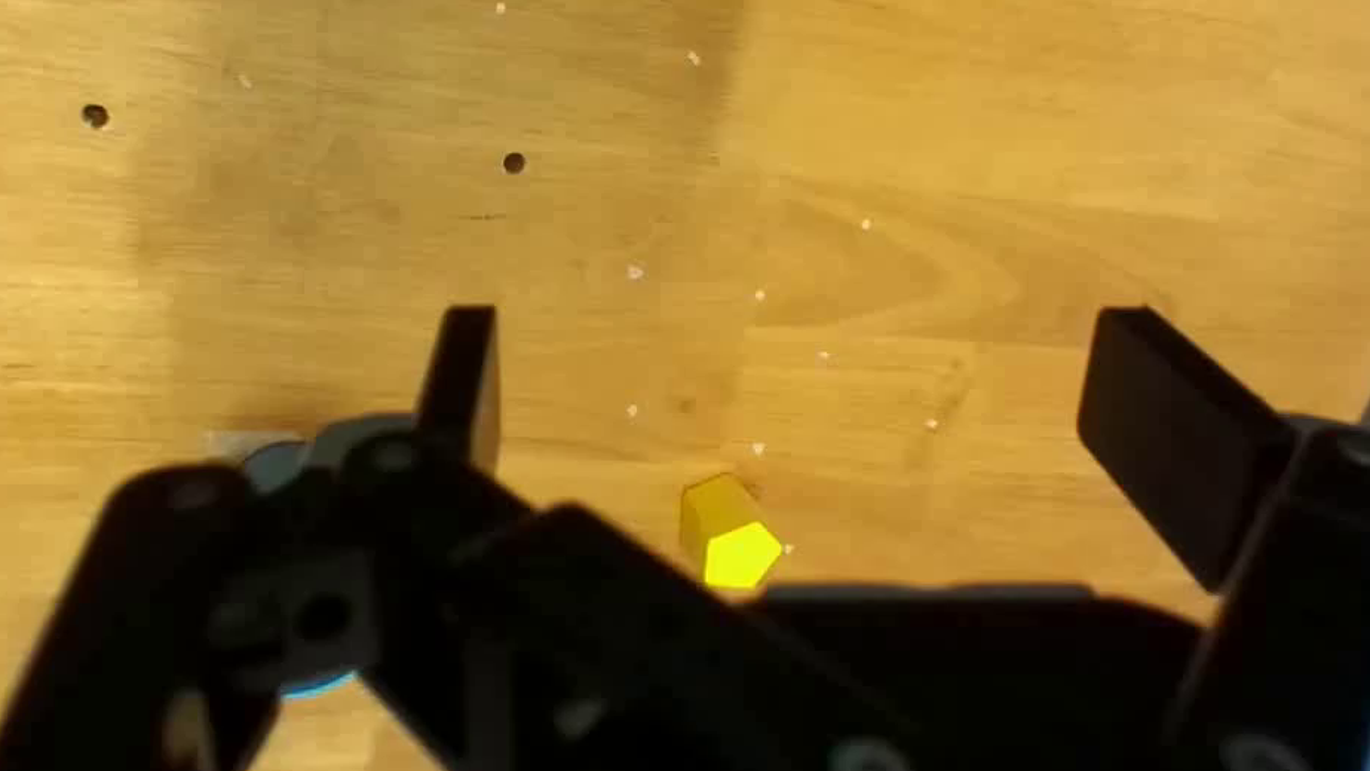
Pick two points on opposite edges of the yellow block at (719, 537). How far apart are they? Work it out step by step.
Physical size ≈ 4.1 cm
Opposite edges: (689, 555), (758, 516)
Apparent size = sqrt((758 - 689)^2 + (555 - 516)^2) = 79 px
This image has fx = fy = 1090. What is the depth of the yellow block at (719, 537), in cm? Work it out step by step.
Distance from the camera = focal length * physical size / apparent size = 1090 * 4.1 / 79 = 56.6 cm
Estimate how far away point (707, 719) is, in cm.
7.2
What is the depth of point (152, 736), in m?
0.077
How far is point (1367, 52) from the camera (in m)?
0.536
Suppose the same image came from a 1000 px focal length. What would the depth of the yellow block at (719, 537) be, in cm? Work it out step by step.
Distance from the camera = focal length * physical size / apparent size = 1000 * 4.1 / 79 = 51.9 cm
